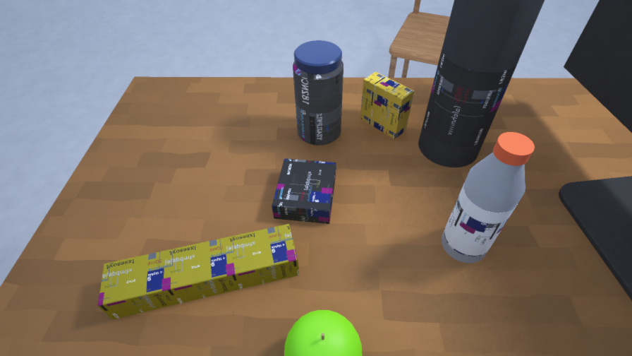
* **farther of the bottle at (487, 198) and the jar at (318, 91):** jar
* **farther of point (168, 253) and point (9, 179):** point (9, 179)
* **farther of point (271, 222) and point (289, 325):** point (271, 222)
